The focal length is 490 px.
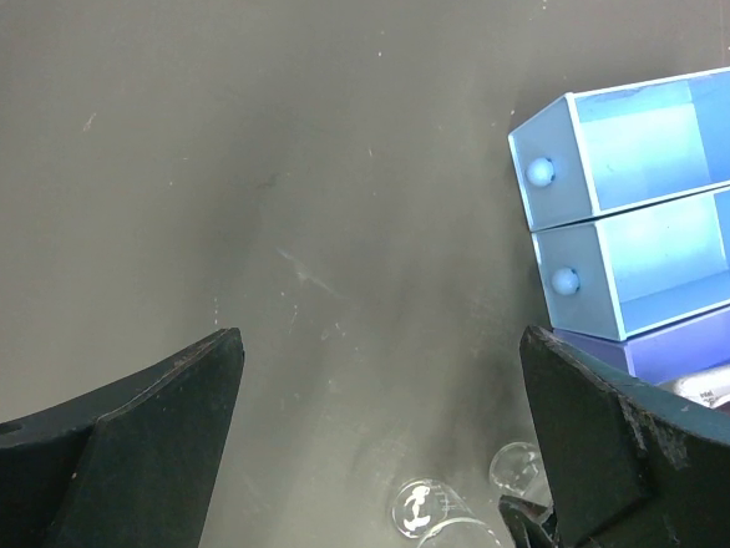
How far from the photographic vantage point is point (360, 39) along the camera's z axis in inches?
13.10

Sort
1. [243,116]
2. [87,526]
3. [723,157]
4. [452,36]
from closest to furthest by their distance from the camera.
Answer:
[87,526] → [243,116] → [452,36] → [723,157]

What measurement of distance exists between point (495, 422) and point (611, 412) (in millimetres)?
281

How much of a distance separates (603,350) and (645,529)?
25.5cm

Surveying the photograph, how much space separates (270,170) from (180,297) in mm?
100

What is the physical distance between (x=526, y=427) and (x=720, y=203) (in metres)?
0.238

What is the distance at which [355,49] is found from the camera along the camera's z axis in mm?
332

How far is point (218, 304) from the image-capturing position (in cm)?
31.5

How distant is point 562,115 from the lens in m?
0.291

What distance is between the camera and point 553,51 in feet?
1.183

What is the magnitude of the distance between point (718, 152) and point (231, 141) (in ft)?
1.205

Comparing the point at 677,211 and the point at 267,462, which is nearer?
the point at 267,462

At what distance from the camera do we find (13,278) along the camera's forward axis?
0.292 meters

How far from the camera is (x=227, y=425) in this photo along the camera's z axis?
0.137 meters

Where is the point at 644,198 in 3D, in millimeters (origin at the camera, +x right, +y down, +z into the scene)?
(218, -59, 371)

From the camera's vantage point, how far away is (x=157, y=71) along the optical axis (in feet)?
1.010

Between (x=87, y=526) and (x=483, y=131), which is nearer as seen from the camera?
(x=87, y=526)

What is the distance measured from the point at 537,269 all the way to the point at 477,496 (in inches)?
6.76

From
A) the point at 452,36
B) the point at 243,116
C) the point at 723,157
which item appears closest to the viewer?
the point at 243,116

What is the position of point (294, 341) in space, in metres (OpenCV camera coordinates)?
(-0.047, 0.045, 0.324)

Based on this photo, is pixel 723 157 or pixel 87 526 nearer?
pixel 87 526

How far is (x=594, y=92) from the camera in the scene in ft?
0.946

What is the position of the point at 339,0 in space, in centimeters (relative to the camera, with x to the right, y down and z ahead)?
(-1.7, -18.5, 33.0)
